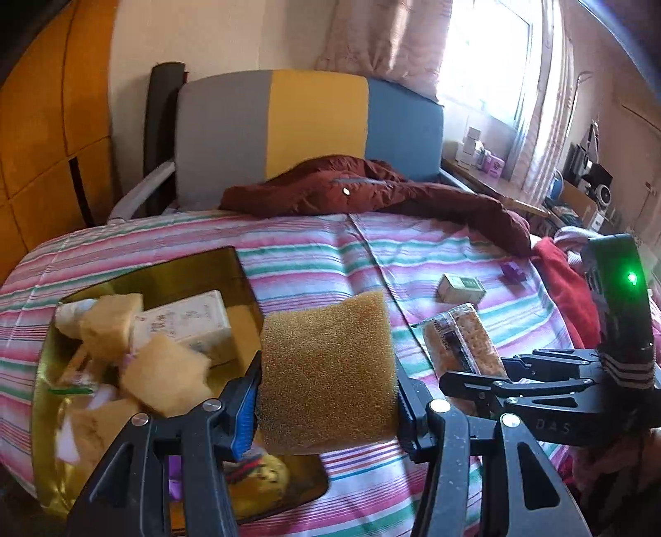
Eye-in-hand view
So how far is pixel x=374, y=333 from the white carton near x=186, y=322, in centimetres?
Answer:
Roughly 17.7 cm
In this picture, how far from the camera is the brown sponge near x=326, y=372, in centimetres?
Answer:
Roughly 8.9 cm
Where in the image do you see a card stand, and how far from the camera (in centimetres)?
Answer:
I can't spot any card stand.
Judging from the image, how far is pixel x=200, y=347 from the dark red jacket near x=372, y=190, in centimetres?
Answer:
Roughly 42.2 cm
